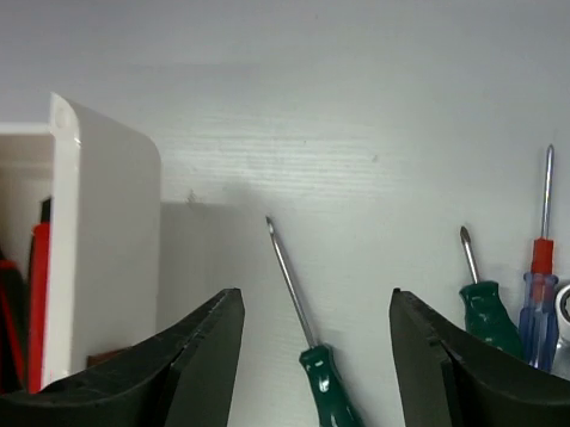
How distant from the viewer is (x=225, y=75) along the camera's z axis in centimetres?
36.7

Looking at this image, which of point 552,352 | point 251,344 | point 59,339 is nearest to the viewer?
point 59,339

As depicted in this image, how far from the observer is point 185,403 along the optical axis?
3.52 inches

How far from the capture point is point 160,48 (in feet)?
1.262

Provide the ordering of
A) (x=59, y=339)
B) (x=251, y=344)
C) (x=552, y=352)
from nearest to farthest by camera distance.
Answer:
(x=59, y=339) → (x=552, y=352) → (x=251, y=344)

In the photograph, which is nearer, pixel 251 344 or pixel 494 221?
pixel 494 221

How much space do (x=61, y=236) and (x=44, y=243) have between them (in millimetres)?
59

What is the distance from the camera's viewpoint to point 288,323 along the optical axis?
336mm

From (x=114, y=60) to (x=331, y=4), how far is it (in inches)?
7.14

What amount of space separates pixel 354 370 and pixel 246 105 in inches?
8.20

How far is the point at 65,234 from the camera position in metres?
0.218

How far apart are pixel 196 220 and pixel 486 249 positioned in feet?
0.689

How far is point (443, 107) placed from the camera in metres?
0.318

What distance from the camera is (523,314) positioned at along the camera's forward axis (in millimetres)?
285

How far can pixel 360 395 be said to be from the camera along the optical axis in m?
0.316

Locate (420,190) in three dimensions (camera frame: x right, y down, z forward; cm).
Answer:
(9.2, -1.6, 31.8)

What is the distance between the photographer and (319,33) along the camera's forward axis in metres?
0.348

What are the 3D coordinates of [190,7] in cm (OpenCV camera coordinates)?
(-7.4, -16.2, 38.0)

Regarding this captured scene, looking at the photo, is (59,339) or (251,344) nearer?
(59,339)

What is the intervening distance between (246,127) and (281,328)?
151 millimetres

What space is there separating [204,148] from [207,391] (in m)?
0.279

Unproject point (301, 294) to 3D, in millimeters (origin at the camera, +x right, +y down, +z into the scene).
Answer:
(12, 58, 335)

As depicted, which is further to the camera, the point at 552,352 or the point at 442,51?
the point at 442,51
